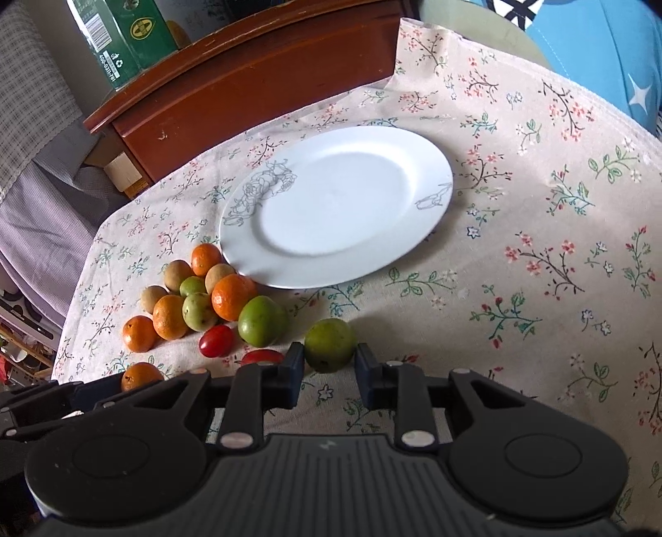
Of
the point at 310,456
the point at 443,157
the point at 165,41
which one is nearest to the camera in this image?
the point at 310,456

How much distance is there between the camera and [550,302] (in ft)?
0.489

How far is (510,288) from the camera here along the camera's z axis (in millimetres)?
165

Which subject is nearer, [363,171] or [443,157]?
[443,157]

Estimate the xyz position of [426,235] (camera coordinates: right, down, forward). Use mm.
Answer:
(64, -28, 190)

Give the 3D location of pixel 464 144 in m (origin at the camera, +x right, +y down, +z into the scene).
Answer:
(0.134, -0.131, 0.260)

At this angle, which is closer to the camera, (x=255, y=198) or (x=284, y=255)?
(x=284, y=255)

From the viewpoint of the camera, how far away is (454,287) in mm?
179

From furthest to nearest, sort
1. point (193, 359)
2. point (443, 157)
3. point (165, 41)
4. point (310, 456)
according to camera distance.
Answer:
point (165, 41), point (443, 157), point (193, 359), point (310, 456)

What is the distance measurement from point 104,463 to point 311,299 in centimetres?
17.2

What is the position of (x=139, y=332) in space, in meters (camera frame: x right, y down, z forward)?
(-0.154, 0.045, 0.218)

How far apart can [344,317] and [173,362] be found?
0.138 m

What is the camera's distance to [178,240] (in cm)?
31.0

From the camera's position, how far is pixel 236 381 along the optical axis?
3.32 inches

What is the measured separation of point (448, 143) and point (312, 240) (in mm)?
169

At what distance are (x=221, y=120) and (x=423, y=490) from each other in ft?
1.475

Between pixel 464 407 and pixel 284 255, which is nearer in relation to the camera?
pixel 464 407

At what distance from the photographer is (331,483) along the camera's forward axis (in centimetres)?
4.5

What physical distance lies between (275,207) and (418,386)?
0.230 metres

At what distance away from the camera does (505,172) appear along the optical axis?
223mm

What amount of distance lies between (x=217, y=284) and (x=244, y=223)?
0.085 meters

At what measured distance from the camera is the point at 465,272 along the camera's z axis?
18.2 centimetres

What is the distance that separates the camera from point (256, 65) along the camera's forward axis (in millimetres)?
320
